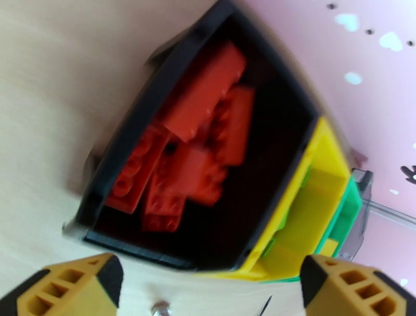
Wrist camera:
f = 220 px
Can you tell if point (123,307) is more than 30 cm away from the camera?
No

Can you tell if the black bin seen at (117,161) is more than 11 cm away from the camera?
No

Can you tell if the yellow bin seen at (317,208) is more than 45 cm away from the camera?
No

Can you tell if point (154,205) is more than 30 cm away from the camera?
No

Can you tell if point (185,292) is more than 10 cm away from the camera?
Yes

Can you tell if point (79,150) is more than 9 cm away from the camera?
Yes

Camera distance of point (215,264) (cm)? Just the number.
15.6

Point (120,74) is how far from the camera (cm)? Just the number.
14.6

